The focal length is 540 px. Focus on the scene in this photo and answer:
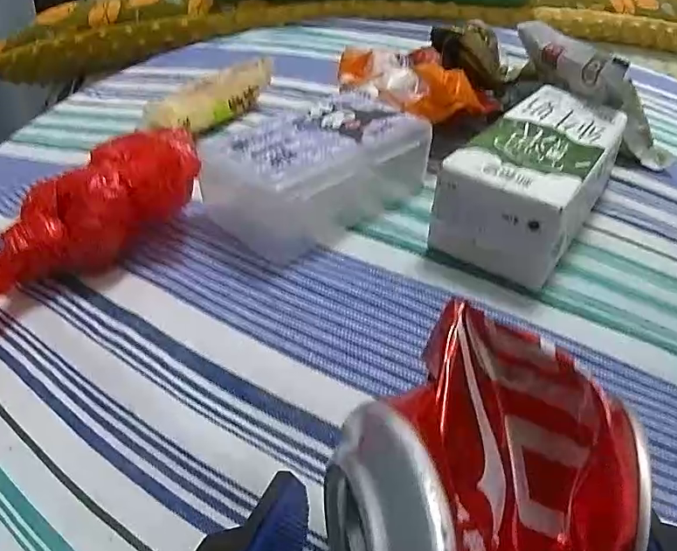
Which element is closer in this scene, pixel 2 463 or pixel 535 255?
pixel 2 463

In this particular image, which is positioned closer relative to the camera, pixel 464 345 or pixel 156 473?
pixel 464 345

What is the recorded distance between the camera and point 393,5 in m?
0.500

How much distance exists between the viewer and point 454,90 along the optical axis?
0.242 metres

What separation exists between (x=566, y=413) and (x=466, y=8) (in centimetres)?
53.7

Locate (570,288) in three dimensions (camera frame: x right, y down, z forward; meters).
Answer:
(0.087, 0.003, 0.188)

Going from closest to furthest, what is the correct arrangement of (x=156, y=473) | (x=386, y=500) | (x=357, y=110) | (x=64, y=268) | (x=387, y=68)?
(x=386, y=500)
(x=156, y=473)
(x=64, y=268)
(x=357, y=110)
(x=387, y=68)

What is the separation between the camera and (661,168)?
0.875ft

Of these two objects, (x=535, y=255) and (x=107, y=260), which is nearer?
(x=535, y=255)

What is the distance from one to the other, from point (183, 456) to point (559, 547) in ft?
0.341

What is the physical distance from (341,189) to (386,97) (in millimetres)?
70

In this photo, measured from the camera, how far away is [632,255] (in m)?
0.205

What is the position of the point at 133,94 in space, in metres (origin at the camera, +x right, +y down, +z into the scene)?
(-0.159, -0.138, 0.370)

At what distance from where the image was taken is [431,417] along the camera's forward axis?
0.086m

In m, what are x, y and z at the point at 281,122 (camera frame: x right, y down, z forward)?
(-0.027, -0.067, 0.228)

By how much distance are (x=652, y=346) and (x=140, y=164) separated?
0.664 ft

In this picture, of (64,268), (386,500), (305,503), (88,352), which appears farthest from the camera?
(64,268)

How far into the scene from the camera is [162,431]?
0.147 metres

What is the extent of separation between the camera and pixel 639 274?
19.5cm

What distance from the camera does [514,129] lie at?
0.672ft

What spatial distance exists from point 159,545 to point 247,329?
0.255 feet

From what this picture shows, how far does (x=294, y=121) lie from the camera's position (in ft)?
0.751

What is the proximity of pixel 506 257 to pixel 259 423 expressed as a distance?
4.00 inches
